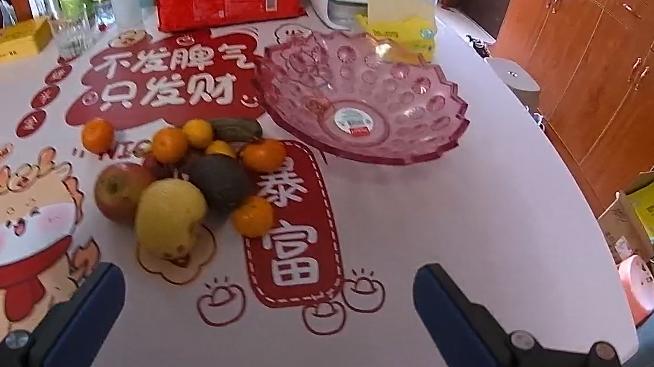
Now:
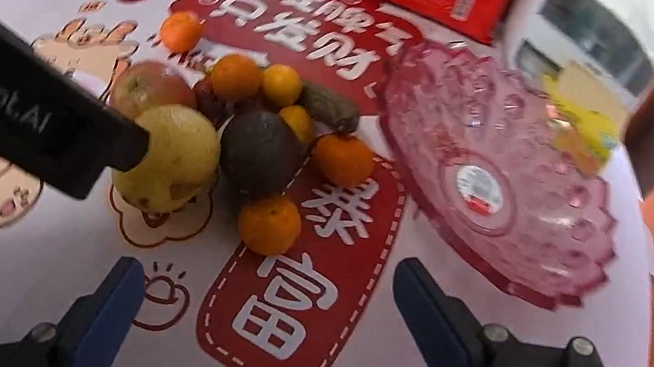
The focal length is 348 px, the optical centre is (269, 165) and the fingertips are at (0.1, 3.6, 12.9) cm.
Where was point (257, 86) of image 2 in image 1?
[186, 143]
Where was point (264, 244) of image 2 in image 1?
[256, 229]
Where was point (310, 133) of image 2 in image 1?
[234, 152]
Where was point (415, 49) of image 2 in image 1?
[258, 55]
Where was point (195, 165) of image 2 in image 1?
[197, 208]
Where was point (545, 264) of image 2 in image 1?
[422, 137]
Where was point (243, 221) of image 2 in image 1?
[236, 225]
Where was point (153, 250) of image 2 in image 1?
[198, 278]
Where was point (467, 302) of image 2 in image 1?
[390, 187]
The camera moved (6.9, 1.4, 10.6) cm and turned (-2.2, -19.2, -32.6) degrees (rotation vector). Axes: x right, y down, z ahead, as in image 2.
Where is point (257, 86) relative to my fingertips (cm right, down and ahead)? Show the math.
Same point in image 1: (186, 143)
Lens distortion: small
With the camera's turn undone = (186, 143) rotated by (2.2, 19.2, 32.6) degrees = (326, 122)
Shift in x = 326 - 257 = 69 px
Pixels from centre = 326 - 269 = 57 px
Depth = (focal length * move right - pixels from centre * move ahead) / shift = (348 * 6.9 - 57 * 10.6) / 69 = (2401.2 - 604.2) / 69 = 1797 / 69 = 26.0 cm
Right of the camera = (x - centre x) * depth / focal length = (257 - 269) * 26.0 / 348 = -0.9 cm
Down from the camera = (y - centre y) * depth / focal length = (86 - 165) * 26.0 / 348 = -5.9 cm
From the fingertips = (right, down, depth) - fingertips = (-0.9, -5.9, 26.0) - (0.1, 3.6, 12.9) = (-1.0, -9.5, 13.1) cm
Is that point where the fingertips would close? no
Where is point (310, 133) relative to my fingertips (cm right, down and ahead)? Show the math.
Same point in image 1: (234, 152)
Lens distortion: small
With the camera's turn undone = (234, 152) rotated by (2.2, 19.2, 32.6) degrees = (363, 155)
Shift in x = 363 - 310 = 53 px
Pixels from centre = 363 - 269 = 94 px
Depth = (focal length * move right - pixels from centre * move ahead) / shift = (348 * 6.9 - 94 * 10.6) / 53 = (2401.2 - 996.4) / 53 = 1404.8 / 53 = 26.5 cm
Right of the camera = (x - centre x) * depth / focal length = (310 - 269) * 26.5 / 348 = 3.1 cm
Down from the camera = (y - centre y) * depth / focal length = (133 - 165) * 26.5 / 348 = -2.4 cm
From the fingertips = (right, down, depth) - fingertips = (3.1, -2.4, 26.5) - (0.1, 3.6, 12.9) = (3.0, -6.0, 13.6) cm
Is that point where the fingertips would close? no
